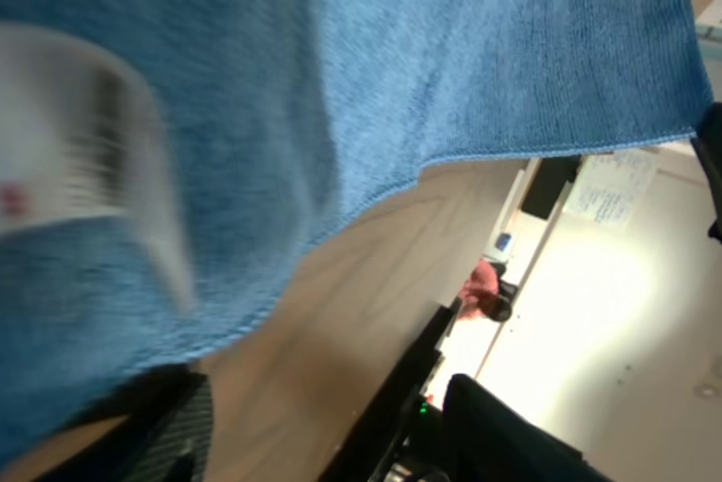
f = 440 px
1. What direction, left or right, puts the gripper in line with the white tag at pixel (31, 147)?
left
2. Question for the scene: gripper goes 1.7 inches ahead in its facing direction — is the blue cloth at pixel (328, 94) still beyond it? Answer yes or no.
no
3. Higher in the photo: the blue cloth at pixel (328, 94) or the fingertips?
the blue cloth at pixel (328, 94)
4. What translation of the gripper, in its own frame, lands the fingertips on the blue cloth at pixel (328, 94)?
right: 0.1 inches, then up: 2.4 inches, then forward: 1.0 inches
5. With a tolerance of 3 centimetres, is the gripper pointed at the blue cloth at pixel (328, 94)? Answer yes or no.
no
